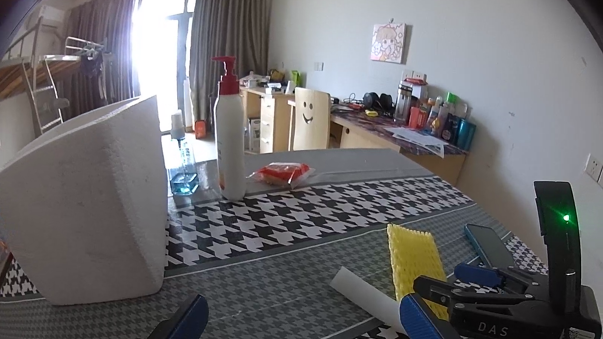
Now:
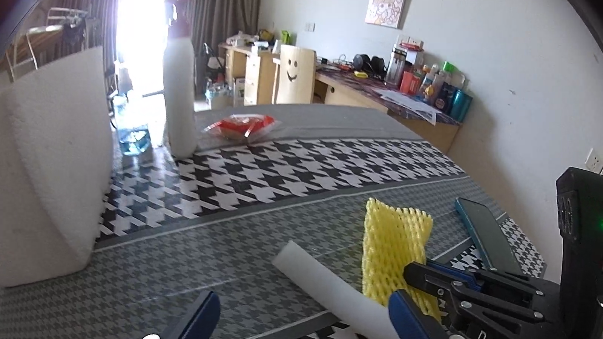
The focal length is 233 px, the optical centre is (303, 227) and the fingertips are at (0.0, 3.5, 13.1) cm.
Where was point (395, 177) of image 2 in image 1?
[413, 212]
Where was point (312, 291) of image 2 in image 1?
[361, 303]
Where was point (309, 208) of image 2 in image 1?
[350, 242]
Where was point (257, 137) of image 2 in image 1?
[297, 183]
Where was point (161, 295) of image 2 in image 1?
[241, 312]
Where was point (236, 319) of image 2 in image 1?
[307, 326]
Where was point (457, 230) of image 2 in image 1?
[467, 252]
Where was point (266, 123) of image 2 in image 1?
[303, 170]
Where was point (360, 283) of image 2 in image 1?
[394, 295]
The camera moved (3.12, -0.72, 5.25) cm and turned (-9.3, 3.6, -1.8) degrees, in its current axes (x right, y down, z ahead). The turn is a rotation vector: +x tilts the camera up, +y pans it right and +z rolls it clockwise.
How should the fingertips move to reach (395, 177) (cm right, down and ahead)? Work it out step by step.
Match in image 1: (413, 212)
Lens distortion: small
Corrected for the turn = (413, 212) rotated by (9.3, -3.6, 1.8) degrees = (399, 177)
Parallax in x = 399 − 395 = 4 px, too small to triangulate
Estimated depth ≈ 28.3 cm
Right of the camera ≈ 12.1 cm
Down from the camera ≈ -6.6 cm
From the fingertips = (right, down, depth) − fingertips = (12.1, -6.6, 28.3) − (0.0, 3.5, 13.1) = (12.1, -10.1, 15.2) cm
If I closed now, would that point be between the fingertips? no
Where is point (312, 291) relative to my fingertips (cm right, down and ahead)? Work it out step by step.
Match in image 1: (361, 303)
Lens distortion: too large to triangulate
Estimated depth ≈ 14.8 cm
Right of the camera = (x − centre x) × depth ÷ focal length = (312 − 303) × 14.8 ÷ 233 = 0.6 cm
Down from the camera = (y − centre y) × depth ÷ focal length = (291 − 227) × 14.8 ÷ 233 = 4.1 cm
From the fingertips = (right, down, depth) − fingertips = (0.6, 4.1, 14.8) − (0.0, 3.5, 13.1) = (0.6, 0.6, 1.7) cm
If I closed now, would that point be between the fingertips? maybe
